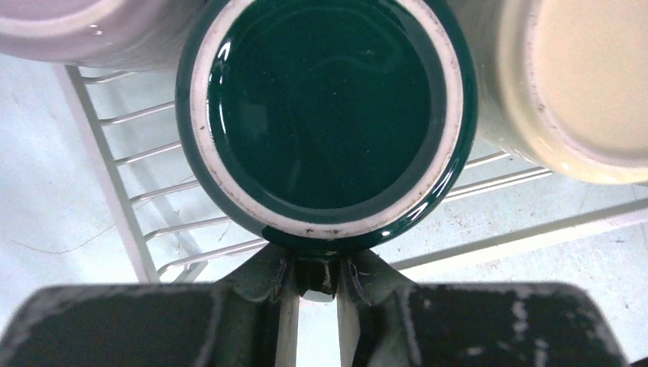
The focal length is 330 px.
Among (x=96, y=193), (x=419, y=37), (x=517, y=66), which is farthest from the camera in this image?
(x=96, y=193)

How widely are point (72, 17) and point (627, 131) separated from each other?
185 mm

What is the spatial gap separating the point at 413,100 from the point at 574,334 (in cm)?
6.3

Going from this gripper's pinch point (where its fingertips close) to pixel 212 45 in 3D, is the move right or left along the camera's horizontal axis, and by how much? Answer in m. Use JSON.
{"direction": "left", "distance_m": 0.027}

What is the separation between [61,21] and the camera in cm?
10.0

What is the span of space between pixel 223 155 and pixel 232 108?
0.01m

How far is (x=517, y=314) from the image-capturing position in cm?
3.2

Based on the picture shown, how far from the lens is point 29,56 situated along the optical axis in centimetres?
10.6

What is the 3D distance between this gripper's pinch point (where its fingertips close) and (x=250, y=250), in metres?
0.12

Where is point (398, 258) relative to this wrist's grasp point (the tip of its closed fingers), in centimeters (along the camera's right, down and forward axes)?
(5.9, 4.1, 11.1)

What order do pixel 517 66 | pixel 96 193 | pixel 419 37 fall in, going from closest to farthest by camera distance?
pixel 419 37 → pixel 517 66 → pixel 96 193

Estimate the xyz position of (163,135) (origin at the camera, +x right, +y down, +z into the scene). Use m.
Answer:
(-0.117, -0.036, 0.237)

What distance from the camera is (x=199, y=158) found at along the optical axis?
8.6 centimetres

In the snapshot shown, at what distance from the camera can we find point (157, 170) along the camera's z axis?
9.54 inches

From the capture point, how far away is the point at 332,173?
8.7 cm

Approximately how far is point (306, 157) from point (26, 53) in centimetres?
10.0

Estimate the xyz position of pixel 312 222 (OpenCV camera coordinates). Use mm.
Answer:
(-4, 10, 88)

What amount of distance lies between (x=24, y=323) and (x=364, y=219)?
6.8 centimetres

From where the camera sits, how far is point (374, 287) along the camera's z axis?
71mm

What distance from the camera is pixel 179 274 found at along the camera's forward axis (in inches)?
9.97

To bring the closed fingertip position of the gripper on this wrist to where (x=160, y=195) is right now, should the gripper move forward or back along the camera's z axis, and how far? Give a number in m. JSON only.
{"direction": "forward", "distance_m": 0.095}

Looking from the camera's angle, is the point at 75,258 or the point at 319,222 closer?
the point at 319,222

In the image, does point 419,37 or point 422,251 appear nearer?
point 419,37

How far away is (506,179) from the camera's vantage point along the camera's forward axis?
0.801 feet

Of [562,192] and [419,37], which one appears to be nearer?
[419,37]

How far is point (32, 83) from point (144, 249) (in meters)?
0.15

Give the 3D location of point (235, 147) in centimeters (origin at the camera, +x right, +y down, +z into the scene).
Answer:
(-2.4, -1.0, 8.7)
